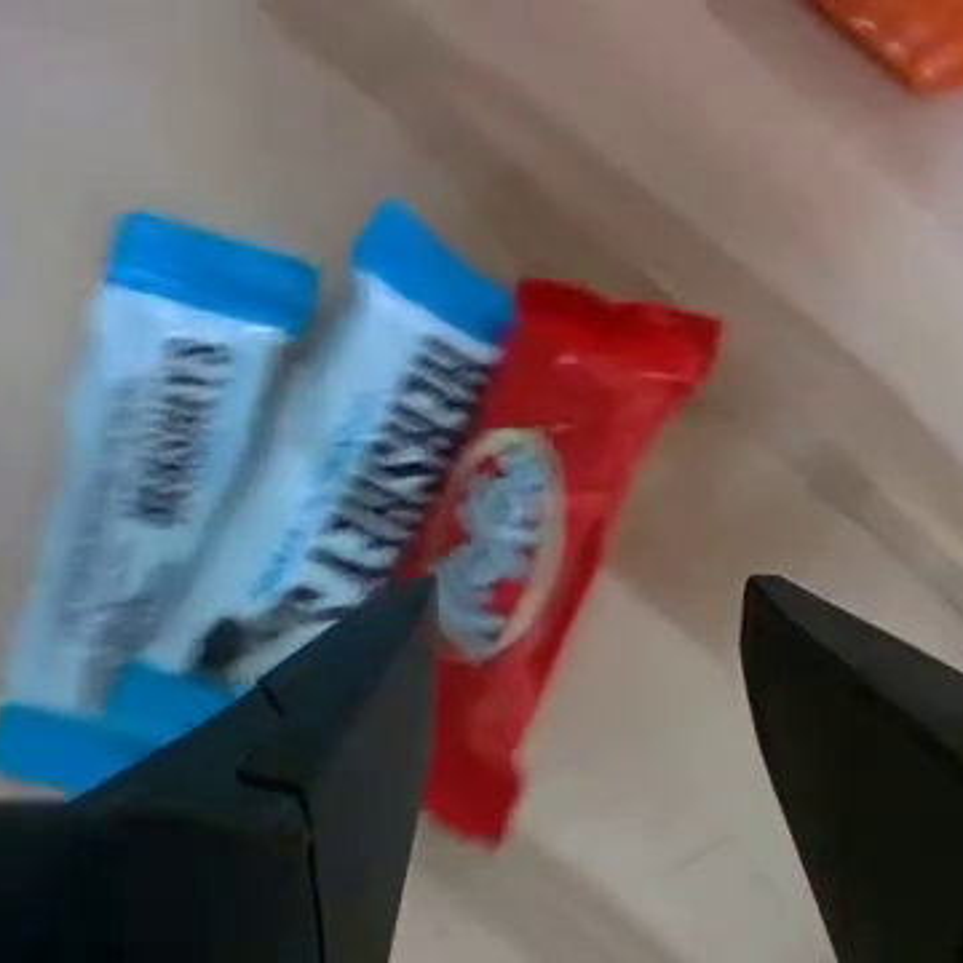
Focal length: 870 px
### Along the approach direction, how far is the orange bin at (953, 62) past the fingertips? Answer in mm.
63mm in the pointing direction.

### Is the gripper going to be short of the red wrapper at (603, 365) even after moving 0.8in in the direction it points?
yes

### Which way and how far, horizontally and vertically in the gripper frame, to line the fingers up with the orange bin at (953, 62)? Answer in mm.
It's 60mm right and 70mm up.

